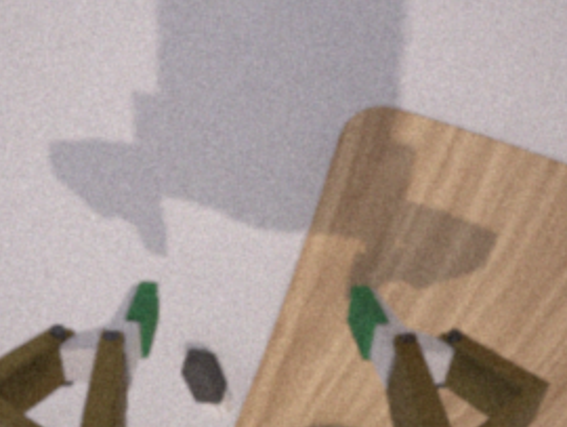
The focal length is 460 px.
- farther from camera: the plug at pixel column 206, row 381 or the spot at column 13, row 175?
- the plug at pixel column 206, row 381
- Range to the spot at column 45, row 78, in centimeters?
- 13.7 cm
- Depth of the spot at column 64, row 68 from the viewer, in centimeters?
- 13.4 cm
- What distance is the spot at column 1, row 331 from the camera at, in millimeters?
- 239 mm
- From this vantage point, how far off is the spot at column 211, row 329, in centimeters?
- 19.0 cm
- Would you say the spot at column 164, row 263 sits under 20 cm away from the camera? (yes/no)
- yes
